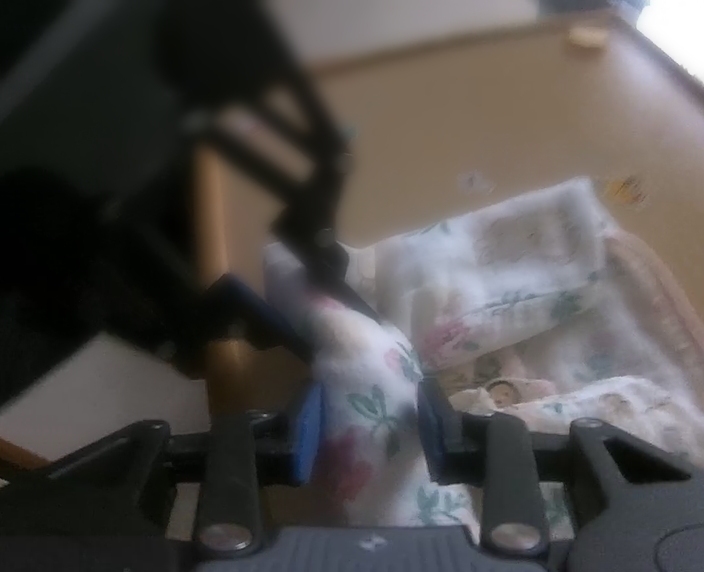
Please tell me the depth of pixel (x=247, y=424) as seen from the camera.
~9.5 centimeters.
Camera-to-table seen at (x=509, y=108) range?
~29.0 centimeters.
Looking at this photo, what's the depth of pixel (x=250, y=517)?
~6.2 centimeters.
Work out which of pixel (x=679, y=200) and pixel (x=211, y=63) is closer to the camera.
Pixel (x=211, y=63).
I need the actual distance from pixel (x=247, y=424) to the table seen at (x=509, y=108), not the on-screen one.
~26.9 centimeters.
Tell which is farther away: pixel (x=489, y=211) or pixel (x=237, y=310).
Pixel (x=489, y=211).
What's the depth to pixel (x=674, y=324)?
~18.7 centimeters.
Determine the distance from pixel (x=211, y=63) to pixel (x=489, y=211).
~14.2 centimeters.
